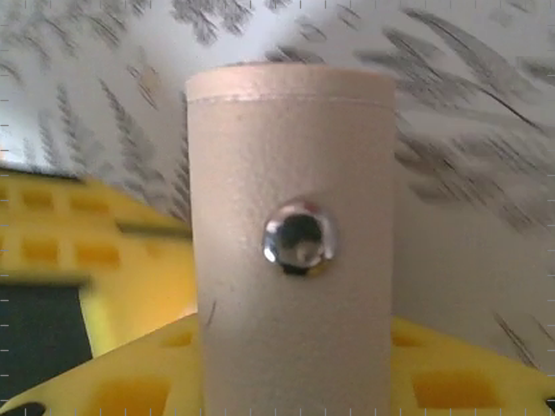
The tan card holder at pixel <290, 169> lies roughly 6 centimeters from the fingertips.
